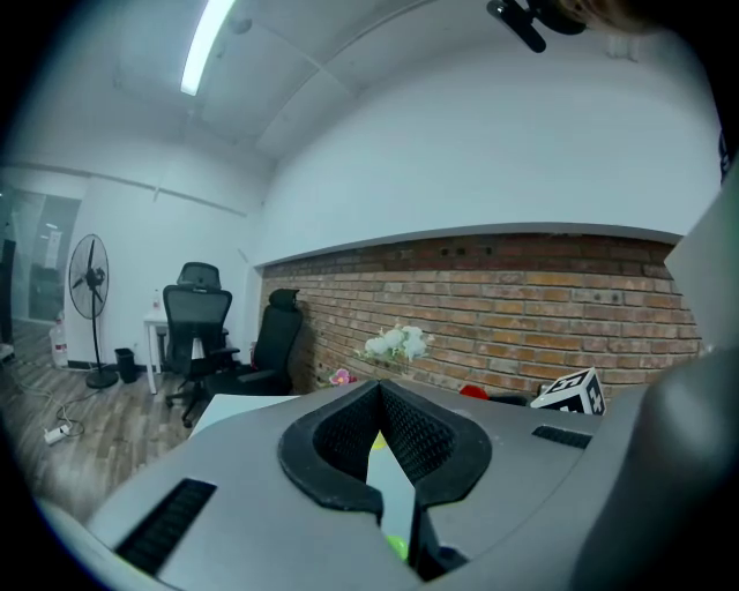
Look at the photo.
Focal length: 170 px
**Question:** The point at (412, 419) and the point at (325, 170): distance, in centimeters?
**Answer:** about 163.6 cm

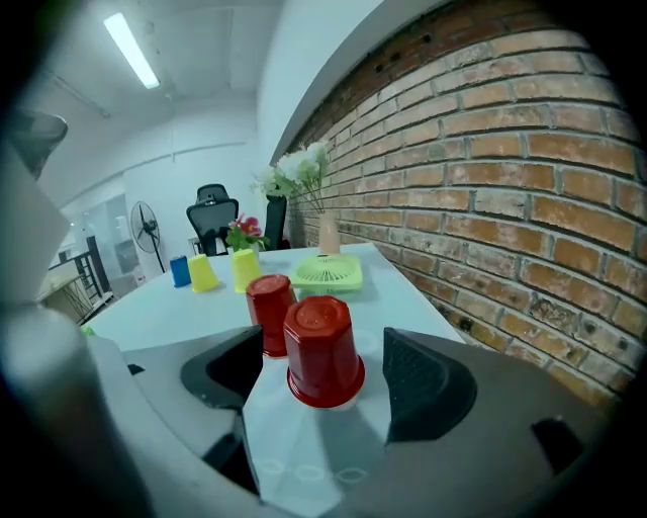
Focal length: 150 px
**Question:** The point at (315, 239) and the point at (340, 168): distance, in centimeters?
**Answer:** about 54.0 cm

